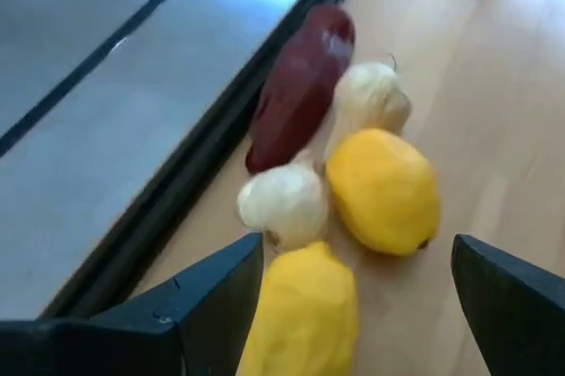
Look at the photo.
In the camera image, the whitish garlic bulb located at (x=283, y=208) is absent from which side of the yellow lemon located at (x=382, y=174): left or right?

right

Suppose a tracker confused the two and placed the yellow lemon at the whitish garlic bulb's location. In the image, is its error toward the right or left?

left

